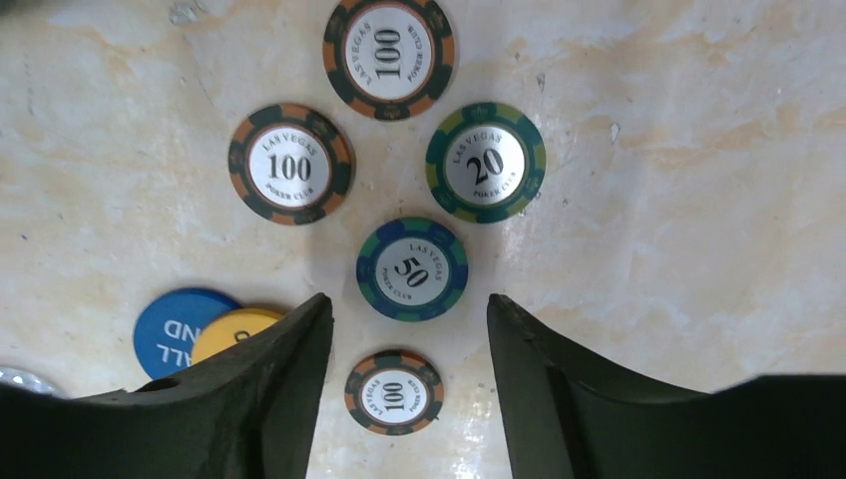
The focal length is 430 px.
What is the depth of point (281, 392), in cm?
9.1
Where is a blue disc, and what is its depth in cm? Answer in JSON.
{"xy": [181, 313], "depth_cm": 15.8}
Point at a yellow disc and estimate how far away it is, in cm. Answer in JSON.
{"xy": [247, 321], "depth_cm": 15.5}
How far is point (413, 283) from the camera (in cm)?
15.8
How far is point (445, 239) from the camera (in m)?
0.152
